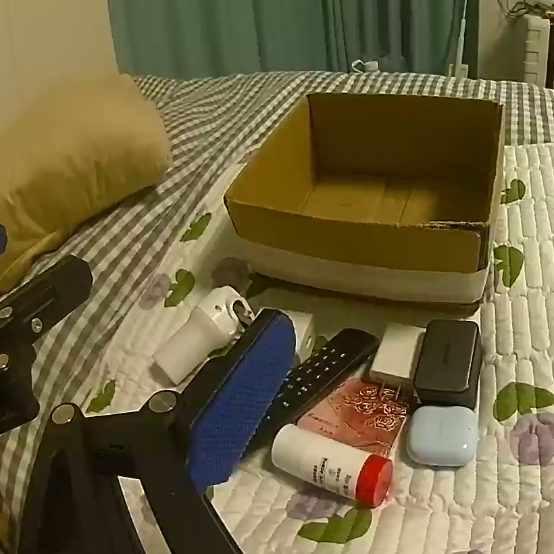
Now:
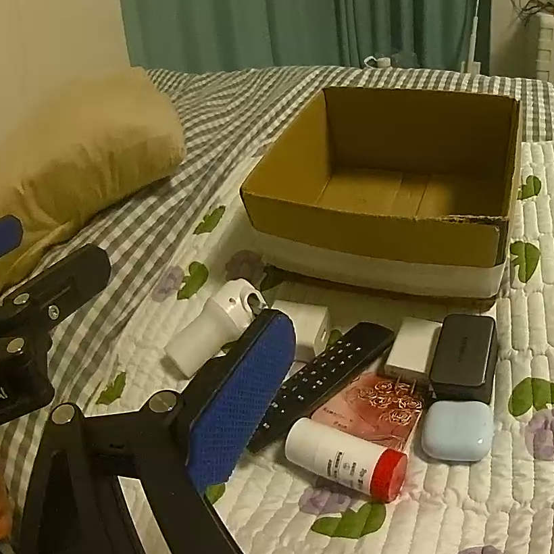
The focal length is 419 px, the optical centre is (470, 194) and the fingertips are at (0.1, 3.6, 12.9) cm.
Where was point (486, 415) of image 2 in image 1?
[470, 420]
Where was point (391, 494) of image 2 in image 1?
[377, 500]
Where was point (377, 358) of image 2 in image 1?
[361, 364]
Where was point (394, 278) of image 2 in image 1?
[377, 284]
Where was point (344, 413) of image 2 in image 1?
[330, 419]
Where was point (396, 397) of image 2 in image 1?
[381, 403]
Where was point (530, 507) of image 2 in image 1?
[516, 511]
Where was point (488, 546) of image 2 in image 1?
[474, 551]
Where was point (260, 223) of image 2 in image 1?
[244, 231]
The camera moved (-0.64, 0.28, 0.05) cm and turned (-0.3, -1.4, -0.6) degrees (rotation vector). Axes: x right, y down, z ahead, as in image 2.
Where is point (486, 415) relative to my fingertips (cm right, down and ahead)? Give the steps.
Same point in image 1: (470, 420)
Lens distortion: too large to triangulate
Estimated depth ≈ 25.9 cm
Right of the camera ≈ 1.1 cm
Down from the camera ≈ 15.2 cm
Offset = (right, down, depth) − fingertips = (1.1, 15.2, 25.9) − (0.1, 3.6, 12.9) = (1.0, 11.6, 13.0) cm
If I closed now, would that point be between the fingertips? no
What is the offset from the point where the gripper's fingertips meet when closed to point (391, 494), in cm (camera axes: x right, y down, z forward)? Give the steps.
Same point in image 1: (377, 500)
Lens distortion: too large to triangulate
Estimated depth ≈ 20.1 cm
Right of the camera ≈ -4.8 cm
Down from the camera ≈ 18.1 cm
Offset = (right, down, depth) − fingertips = (-4.8, 18.1, 20.1) − (0.1, 3.6, 12.9) = (-4.9, 14.5, 7.2) cm
If I closed now, would that point be between the fingertips? no
